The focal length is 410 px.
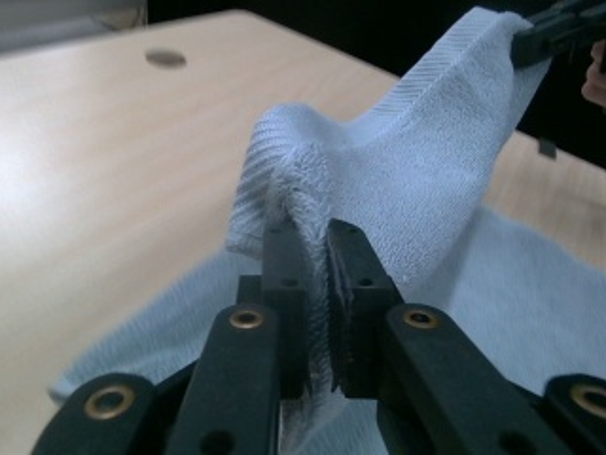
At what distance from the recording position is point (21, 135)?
0.325 metres

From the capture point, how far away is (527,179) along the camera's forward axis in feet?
1.536

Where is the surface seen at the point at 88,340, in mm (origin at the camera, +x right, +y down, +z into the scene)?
(-119, 62, 217)

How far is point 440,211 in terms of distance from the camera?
18.6 cm

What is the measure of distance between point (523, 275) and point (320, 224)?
0.934 feet

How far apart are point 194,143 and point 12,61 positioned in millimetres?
227

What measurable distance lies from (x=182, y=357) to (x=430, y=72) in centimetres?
21.2

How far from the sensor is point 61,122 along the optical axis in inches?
13.80

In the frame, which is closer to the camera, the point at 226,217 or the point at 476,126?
the point at 476,126

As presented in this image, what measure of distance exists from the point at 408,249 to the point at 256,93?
36.5 cm

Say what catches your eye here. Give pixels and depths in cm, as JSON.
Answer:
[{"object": "towel", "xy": [400, 181], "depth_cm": 18.6}]

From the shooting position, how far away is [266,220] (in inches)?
5.11

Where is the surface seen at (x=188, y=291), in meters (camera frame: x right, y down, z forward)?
(-0.071, 0.039, 0.249)

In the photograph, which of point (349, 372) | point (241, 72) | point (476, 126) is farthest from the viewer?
point (241, 72)

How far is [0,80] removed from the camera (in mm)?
376

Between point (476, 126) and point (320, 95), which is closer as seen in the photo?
point (476, 126)

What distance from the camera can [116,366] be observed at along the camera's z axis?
0.677ft

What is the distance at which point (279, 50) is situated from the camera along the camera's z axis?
0.587 m
